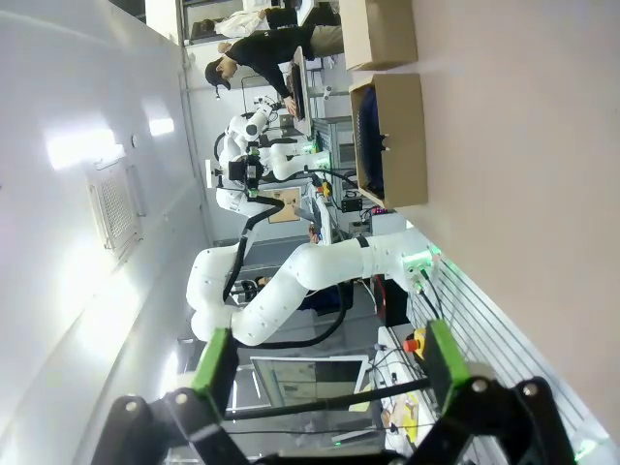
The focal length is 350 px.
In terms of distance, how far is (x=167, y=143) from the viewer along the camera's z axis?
4188 mm

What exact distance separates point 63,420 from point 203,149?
4807mm

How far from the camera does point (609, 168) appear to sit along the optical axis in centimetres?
21.6

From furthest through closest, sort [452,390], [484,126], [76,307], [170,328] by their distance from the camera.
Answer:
[170,328], [76,307], [484,126], [452,390]

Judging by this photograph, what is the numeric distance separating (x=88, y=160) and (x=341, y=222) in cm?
202.8

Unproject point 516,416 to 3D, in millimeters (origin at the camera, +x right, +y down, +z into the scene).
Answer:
(61, 53, 81)

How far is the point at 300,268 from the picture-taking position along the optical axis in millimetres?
886

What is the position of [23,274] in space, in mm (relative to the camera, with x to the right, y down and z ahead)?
(-1557, 199, 1431)

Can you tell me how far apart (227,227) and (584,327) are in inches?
226.29

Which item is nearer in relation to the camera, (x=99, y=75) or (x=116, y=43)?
(x=99, y=75)

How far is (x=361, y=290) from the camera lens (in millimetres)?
4176

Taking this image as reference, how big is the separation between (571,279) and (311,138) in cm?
246.8

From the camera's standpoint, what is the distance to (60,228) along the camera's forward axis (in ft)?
6.023

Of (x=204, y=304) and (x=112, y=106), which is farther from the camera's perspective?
(x=112, y=106)

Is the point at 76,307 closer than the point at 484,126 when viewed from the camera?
No

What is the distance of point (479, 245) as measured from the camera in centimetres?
46.4

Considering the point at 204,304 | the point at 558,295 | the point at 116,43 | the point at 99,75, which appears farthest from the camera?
the point at 116,43

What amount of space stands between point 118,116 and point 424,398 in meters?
3.275

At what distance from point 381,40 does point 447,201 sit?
0.296m

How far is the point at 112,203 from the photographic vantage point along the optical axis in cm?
260.6

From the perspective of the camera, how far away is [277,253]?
5.472 m

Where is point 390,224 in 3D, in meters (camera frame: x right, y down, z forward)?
(0.593, -0.101, 2.542)

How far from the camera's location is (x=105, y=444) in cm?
7.3
